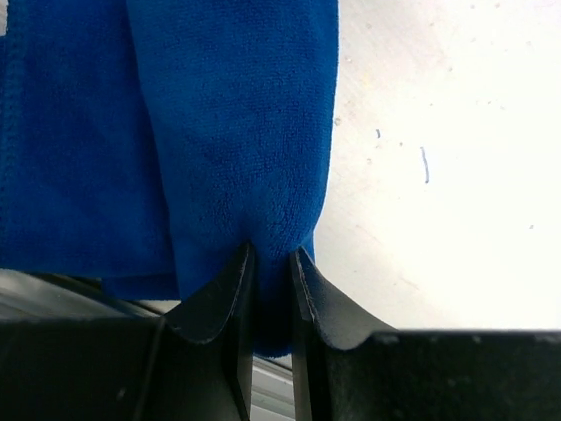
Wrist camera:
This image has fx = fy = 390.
(1) How far from the camera would you say the point at [99, 79] is?
[1] 32.0 cm [2] 14.9 cm
Solution: 2
(2) the depth at the point at [417, 113]?
[1] 13.9 cm [2] 79.3 cm [3] 24.8 cm [4] 44.4 cm
Solution: 3
(3) Tell me the distance from the camera to the point at [110, 197].
[1] 15.2 cm [2] 31.2 cm
Solution: 1
(4) Which sits closer to the camera, the point at [371, 298] or the point at [152, 99], in this frame?
[1] the point at [371, 298] [2] the point at [152, 99]
Solution: 2
(5) Compute the depth of the point at [109, 88] in camera coordinates.
[1] 15.0 cm [2] 7.9 cm
Solution: 1
(6) How far is the point at [171, 120] from where the picture was taken?
[1] 13.9 cm [2] 6.5 cm
Solution: 1
